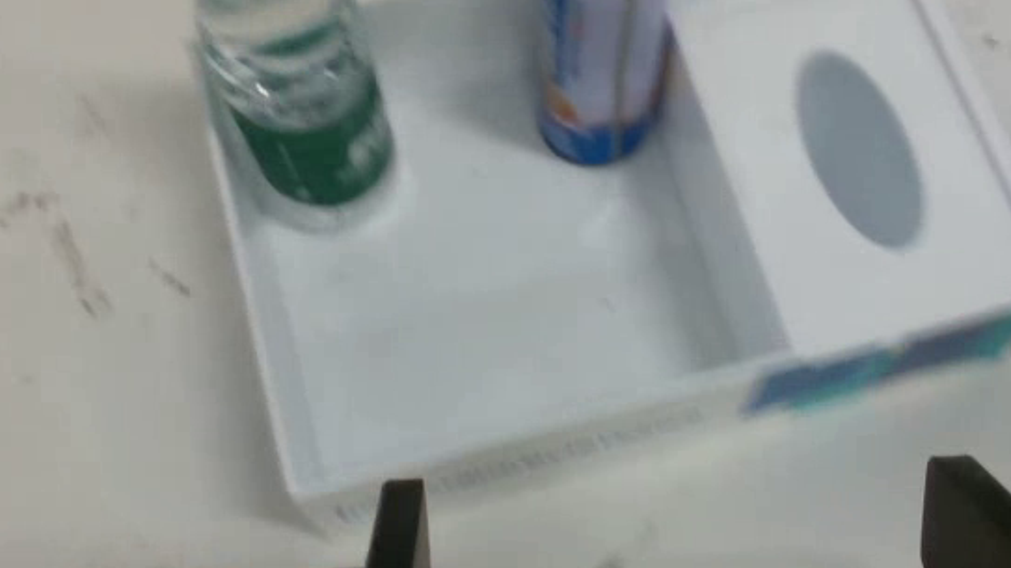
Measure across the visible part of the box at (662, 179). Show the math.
Physical size ≈ 29.9 cm
Edges: (236, 272), (990, 108)
Size in the image = sqrt((990 - 236)^2 + (272 - 108)^2) = 772 px
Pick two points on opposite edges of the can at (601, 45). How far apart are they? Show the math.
Physical size ≈ 5.5 cm
Edges: (540, 45), (671, 45)
Size in the image = 671 - 540 = 131 px
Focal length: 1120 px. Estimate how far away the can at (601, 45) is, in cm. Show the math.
Distance from the camera = focal length * physical size / size in the image = 1120 * 5.5 / 131 = 47.0 cm
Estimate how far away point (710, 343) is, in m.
0.495
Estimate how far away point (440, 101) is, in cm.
53.8
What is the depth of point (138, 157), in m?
0.539
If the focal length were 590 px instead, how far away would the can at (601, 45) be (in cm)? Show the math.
Distance from the camera = focal length * physical size / size in the image = 590 * 5.5 / 131 = 24.8 cm
